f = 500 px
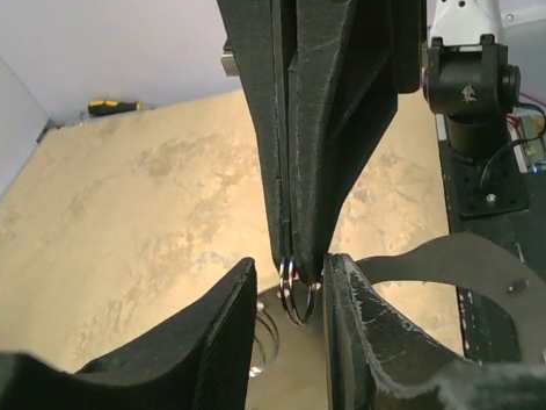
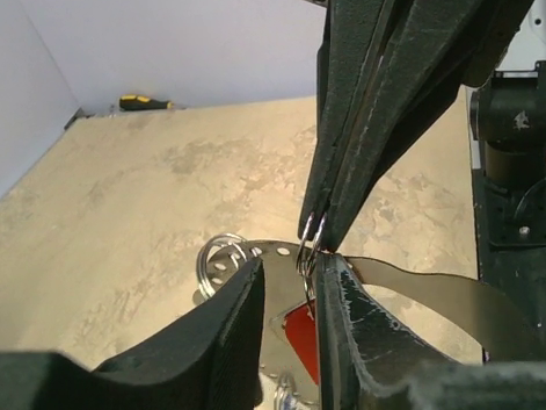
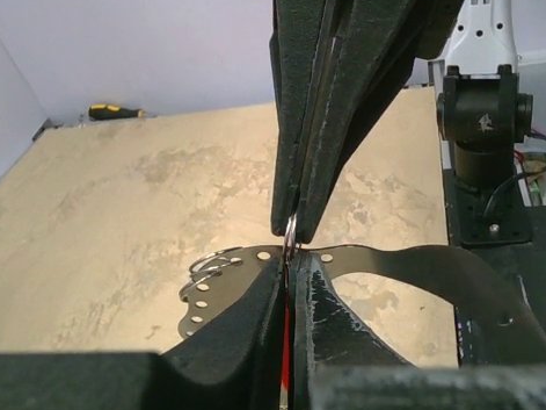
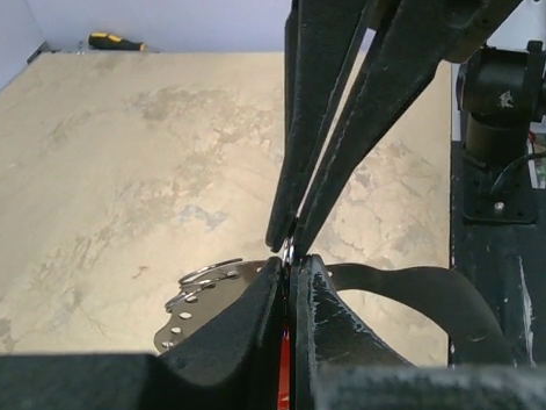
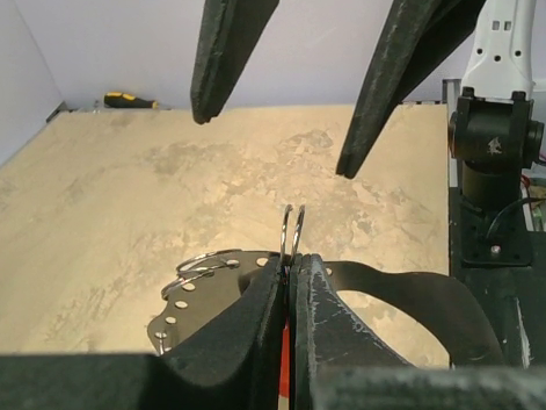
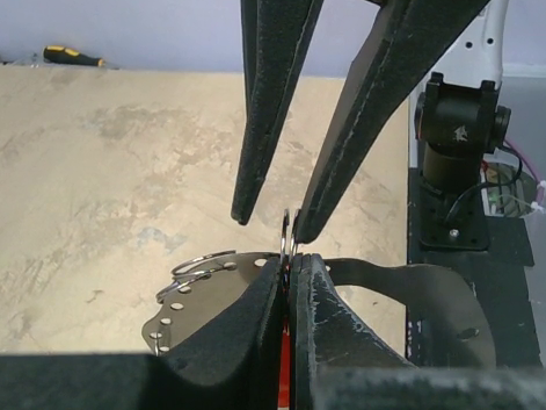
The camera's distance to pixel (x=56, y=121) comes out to 74.6 cm.
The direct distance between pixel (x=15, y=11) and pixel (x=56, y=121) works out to 27.4 cm.
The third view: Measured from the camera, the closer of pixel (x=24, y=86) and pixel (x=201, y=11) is pixel (x=201, y=11).
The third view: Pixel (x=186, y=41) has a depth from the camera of 83.9 cm.
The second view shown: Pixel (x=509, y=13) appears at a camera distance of 14.4 cm.
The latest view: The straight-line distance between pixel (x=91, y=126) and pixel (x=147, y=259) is 28.1 cm.
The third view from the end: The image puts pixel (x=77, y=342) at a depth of 47.9 cm.
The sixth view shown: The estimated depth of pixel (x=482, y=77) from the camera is 44.1 cm.
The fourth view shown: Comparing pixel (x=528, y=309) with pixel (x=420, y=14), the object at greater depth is pixel (x=528, y=309).
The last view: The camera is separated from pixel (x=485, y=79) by 44.1 cm.
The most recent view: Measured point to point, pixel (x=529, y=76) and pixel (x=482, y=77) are 34.5 cm apart.
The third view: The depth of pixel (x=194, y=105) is 92.6 cm.
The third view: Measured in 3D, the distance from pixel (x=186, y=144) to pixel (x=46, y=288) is 28.8 cm.
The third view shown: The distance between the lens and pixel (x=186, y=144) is 79.8 cm.
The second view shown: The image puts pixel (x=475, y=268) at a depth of 48.2 cm.
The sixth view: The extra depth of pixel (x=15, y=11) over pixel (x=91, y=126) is 14.4 cm.
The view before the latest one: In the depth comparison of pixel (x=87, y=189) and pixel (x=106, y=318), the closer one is pixel (x=106, y=318).
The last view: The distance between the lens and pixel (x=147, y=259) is 54.2 cm.
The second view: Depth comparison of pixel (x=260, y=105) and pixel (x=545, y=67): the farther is pixel (x=260, y=105).
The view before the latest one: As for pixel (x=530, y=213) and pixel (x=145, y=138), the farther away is pixel (x=145, y=138).
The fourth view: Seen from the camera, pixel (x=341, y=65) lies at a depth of 11.3 cm.
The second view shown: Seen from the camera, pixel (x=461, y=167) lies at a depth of 59.0 cm.
